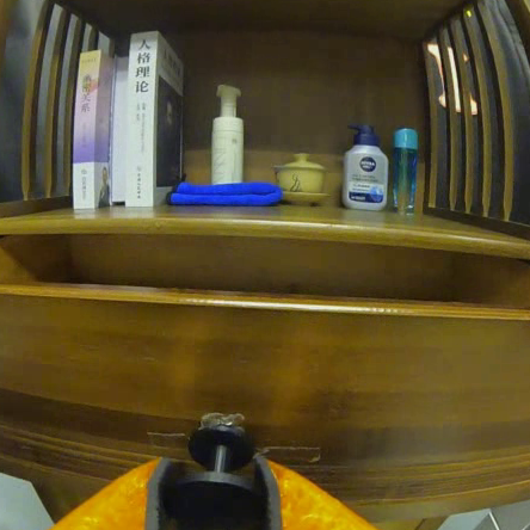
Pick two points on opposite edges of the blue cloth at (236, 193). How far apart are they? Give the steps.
Physical size ≈ 13.2 cm
Opposite edges: (171, 193), (281, 193)
Apparent size = 281 - 171 = 110 px
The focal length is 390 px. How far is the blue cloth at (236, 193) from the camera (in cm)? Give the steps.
Depth = focal length * physical size / apparent size = 390 * 13.2 / 110 = 46.8 cm
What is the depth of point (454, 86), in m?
0.38
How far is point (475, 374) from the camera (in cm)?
13.8
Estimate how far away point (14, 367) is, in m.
0.16
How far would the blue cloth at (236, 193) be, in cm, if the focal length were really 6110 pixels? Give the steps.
Depth = focal length * physical size / apparent size = 6110 * 13.2 / 110 = 733.2 cm
